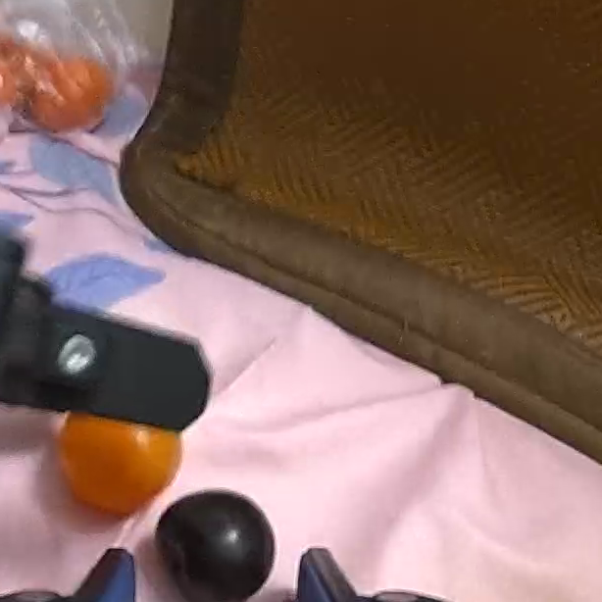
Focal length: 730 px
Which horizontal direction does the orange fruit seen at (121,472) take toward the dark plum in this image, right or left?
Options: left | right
right
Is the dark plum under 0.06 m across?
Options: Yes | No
Yes
